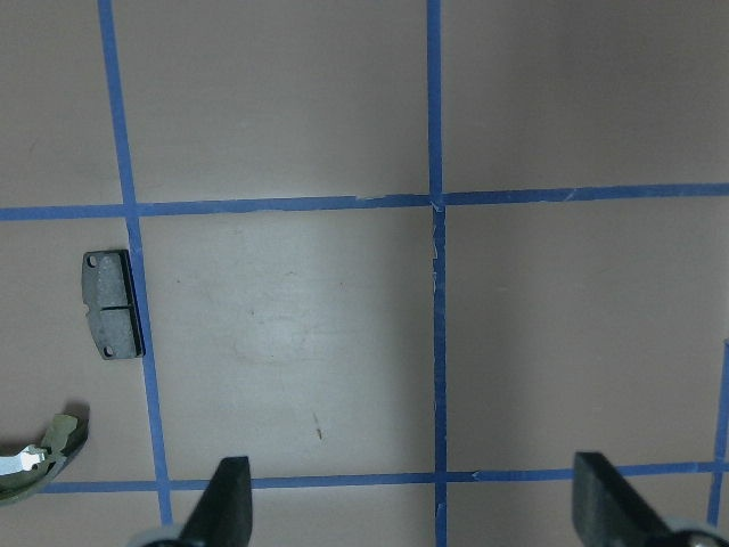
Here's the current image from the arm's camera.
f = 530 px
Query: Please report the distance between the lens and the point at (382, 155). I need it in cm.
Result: ~40.6cm
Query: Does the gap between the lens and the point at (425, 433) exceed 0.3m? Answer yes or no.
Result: Yes
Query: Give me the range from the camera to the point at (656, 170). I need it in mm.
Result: ~408mm
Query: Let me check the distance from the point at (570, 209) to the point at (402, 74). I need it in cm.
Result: ~16.6cm
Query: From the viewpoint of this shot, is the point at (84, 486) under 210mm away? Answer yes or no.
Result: No
